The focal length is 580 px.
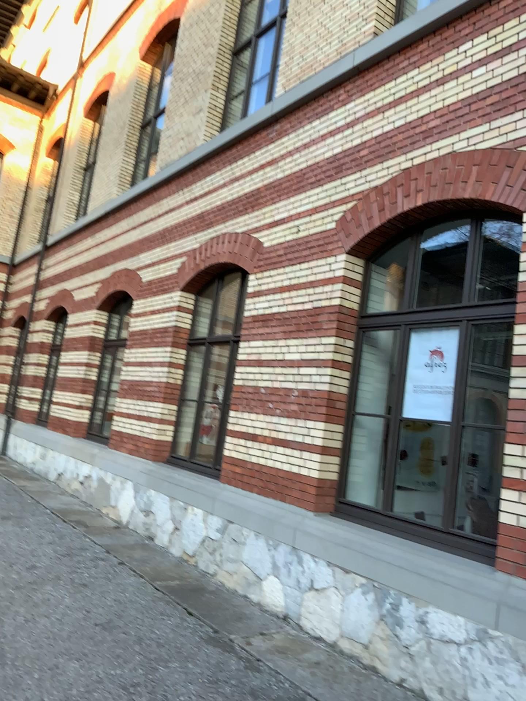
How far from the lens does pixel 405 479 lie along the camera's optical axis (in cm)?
469

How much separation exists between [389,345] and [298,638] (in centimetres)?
238

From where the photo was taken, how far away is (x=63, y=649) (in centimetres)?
369

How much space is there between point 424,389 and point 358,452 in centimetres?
80

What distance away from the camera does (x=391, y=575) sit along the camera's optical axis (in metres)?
4.05

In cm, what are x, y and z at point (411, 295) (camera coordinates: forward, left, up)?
(493, -127, 40)

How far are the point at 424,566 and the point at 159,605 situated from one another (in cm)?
218

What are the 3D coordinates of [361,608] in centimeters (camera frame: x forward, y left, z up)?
(418, -72, -191)

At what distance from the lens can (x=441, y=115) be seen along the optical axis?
462 centimetres

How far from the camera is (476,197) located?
4250mm

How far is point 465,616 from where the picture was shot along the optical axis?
11.7 ft

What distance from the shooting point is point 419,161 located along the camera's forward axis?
4730mm

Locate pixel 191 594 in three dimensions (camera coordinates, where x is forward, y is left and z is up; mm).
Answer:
(4984, 603, -2158)

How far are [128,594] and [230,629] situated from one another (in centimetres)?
102

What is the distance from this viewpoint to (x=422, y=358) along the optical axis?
4727mm

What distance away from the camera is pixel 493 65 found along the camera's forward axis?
427 cm

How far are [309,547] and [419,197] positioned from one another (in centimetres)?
298
